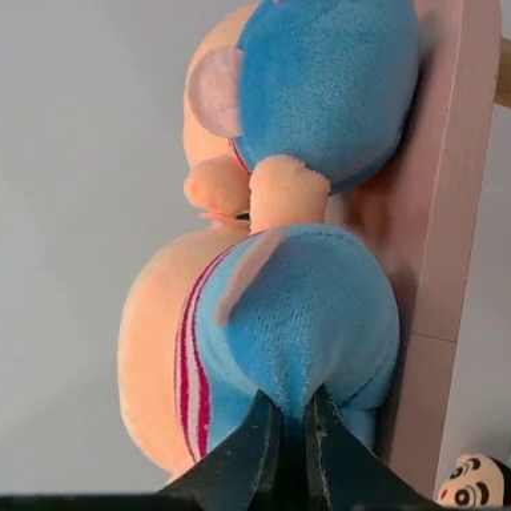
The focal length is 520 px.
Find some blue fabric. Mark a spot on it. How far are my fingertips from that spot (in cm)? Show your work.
Where the fingertips would meet: pixel (298, 394), depth ≈ 14.9 cm
Blue fabric: pixel (330, 65), depth ≈ 17.5 cm
Forward = object depth - fingertip depth = 17.5 - 14.9 = 2.6 cm
Right of the fingertips ≈ 1.0 cm
Down from the fingertips ≈ -10.7 cm
Total distance = sqrt(forward^2 + right^2 + down^2) = sqrt(2.6^2 + 1.0^2 + (-10.7)^2) = 11.1 cm
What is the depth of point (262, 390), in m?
0.129
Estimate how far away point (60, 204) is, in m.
0.497
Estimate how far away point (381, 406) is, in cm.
15.9
